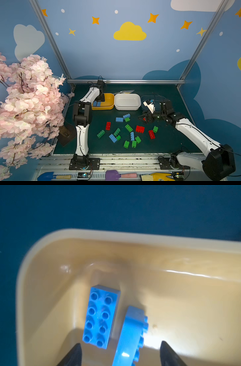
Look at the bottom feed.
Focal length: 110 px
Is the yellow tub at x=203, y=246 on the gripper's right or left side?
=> right
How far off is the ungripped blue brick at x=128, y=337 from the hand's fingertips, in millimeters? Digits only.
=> 16
